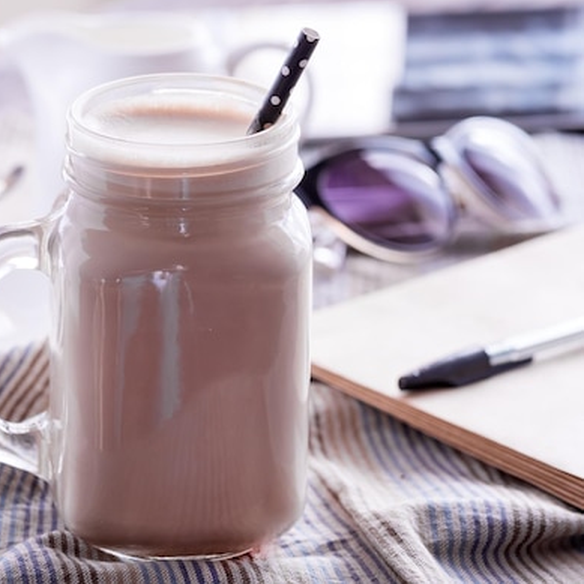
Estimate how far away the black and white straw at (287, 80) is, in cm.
63.7
